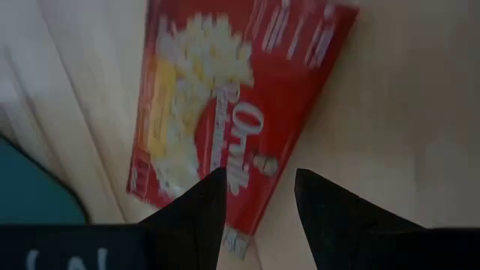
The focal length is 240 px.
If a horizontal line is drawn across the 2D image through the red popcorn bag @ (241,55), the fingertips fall below it.
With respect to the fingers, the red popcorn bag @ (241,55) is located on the left.
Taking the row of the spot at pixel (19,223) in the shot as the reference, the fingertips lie above it.
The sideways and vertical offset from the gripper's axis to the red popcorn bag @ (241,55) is 10 mm to the left and 53 mm up.
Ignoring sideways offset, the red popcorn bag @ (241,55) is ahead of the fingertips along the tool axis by 7 mm.
